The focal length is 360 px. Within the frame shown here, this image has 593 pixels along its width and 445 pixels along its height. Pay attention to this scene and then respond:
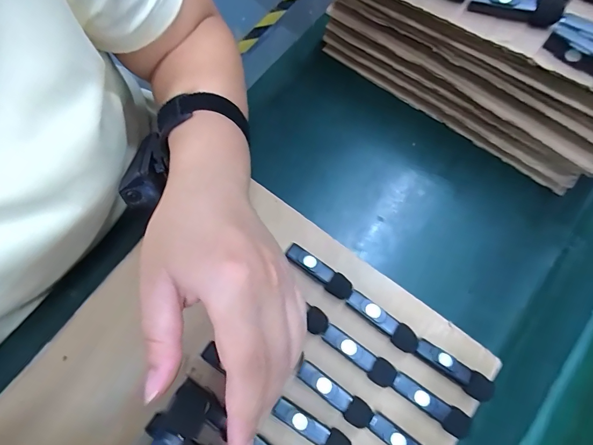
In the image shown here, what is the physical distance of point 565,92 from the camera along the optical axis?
277 mm

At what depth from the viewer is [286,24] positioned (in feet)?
4.289

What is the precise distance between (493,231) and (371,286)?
141 mm

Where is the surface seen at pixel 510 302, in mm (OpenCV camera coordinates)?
(196, 74, 329)

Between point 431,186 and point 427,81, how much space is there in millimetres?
103

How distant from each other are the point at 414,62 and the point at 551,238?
8.45 inches

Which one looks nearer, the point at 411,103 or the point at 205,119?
the point at 205,119

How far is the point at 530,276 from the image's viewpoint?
1.104 ft

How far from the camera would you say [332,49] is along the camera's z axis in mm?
403

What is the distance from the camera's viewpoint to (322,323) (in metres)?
0.300

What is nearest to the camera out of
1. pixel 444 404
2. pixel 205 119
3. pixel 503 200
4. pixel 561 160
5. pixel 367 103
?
pixel 205 119

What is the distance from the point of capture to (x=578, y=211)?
1.134ft

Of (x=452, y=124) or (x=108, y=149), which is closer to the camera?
(x=108, y=149)

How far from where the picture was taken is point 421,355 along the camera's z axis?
11.37 inches

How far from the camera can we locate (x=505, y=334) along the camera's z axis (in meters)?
0.322

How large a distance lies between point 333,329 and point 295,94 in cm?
25.3

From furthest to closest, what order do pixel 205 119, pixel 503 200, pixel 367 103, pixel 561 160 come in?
1. pixel 367 103
2. pixel 503 200
3. pixel 561 160
4. pixel 205 119

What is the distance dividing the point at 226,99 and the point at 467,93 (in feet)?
0.733

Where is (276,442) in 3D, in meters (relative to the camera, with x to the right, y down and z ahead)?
(-0.016, 0.170, 0.279)

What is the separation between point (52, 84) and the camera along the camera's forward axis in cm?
19.7

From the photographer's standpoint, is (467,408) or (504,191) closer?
(467,408)

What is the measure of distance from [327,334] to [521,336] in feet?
0.592

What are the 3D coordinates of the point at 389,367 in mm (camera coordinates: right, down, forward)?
(74, 116, 287)
